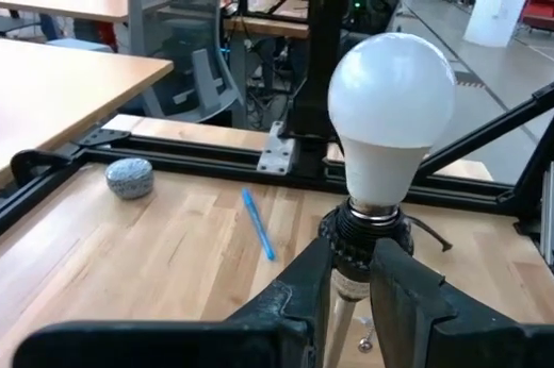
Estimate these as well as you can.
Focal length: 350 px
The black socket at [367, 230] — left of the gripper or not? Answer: no
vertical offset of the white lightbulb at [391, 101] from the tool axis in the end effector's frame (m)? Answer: 0.043 meters up
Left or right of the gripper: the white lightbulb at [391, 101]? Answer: right
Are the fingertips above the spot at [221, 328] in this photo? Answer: yes
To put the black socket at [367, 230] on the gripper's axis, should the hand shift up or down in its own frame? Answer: down
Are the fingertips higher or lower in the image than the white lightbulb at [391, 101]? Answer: lower
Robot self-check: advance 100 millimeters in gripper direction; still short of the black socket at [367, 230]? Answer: no
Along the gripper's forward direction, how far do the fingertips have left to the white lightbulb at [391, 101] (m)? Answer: 0.048 meters
